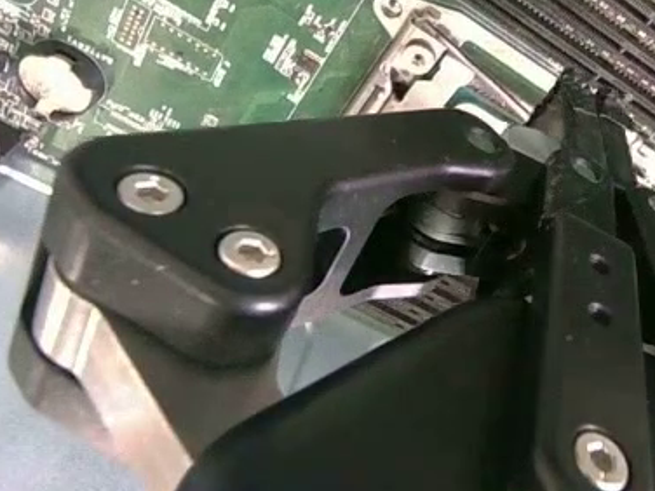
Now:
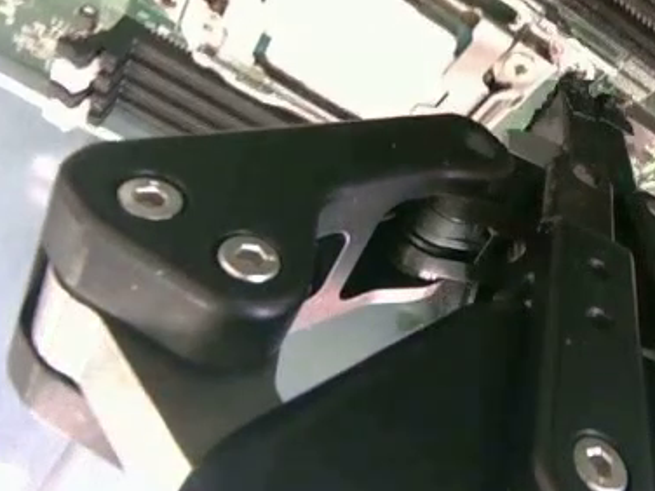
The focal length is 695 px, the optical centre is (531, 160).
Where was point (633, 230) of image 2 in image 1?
on the gripper
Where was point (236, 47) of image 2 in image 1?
hidden
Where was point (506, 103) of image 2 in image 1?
hidden
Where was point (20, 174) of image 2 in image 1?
hidden
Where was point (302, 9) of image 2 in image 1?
hidden
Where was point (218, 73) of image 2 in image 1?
hidden
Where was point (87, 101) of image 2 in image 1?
hidden
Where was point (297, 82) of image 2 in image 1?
hidden
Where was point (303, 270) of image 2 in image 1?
on the gripper
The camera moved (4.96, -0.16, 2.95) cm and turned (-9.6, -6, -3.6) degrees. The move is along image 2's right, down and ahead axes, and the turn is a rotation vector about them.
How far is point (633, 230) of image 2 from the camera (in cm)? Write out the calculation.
Same point in image 1: it moves with the camera, so can't triangulate
Estimated depth ≈ 11.5 cm
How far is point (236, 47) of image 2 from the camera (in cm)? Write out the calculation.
Same point in image 1: hidden, so can't triangulate
Estimated depth ≈ 18.2 cm
